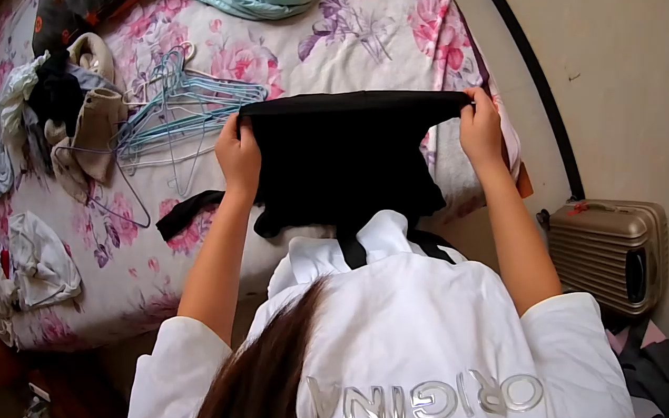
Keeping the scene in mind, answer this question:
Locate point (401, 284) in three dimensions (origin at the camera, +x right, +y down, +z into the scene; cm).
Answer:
(6.0, 6.9, 28.5)

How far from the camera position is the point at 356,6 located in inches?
29.83

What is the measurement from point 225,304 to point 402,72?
27.00 inches

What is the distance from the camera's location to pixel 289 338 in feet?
0.70

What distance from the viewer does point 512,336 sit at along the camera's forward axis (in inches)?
8.43

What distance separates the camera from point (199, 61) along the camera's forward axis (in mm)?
760

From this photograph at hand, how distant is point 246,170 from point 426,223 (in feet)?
2.42

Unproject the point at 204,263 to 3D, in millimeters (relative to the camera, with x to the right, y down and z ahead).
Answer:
(-159, 67, 369)

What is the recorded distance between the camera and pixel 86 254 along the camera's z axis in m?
0.79

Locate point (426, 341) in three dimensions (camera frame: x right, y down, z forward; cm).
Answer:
(6.7, 9.9, 21.8)

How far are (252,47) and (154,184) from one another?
1.468 feet

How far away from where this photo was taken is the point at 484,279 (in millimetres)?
275

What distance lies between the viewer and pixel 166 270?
80.5 cm

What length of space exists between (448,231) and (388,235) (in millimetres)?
656

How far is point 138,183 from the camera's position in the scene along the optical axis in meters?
0.78

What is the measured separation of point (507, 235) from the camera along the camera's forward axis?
37.0 centimetres

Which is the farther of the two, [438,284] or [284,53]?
[284,53]

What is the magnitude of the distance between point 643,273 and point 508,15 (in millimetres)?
1433

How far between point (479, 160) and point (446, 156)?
0.42m
